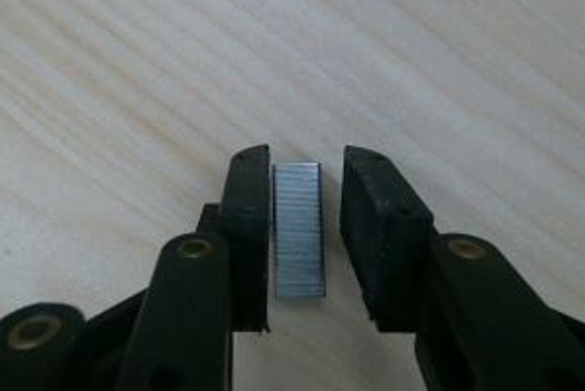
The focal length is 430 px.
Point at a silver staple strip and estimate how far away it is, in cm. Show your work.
Location: (297, 207)
Endpoints: (297, 163), (300, 297)
Span in the image = sqrt((300 - 297)**2 + (297 - 163)**2) = 134 px
True span ~ 3.0 cm
Depth = focal length * true span / span in the image = 430 * 3.0 / 134 = 9.6 cm
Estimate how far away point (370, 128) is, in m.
0.121
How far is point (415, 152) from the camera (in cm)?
12.0
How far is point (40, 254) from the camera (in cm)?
11.7
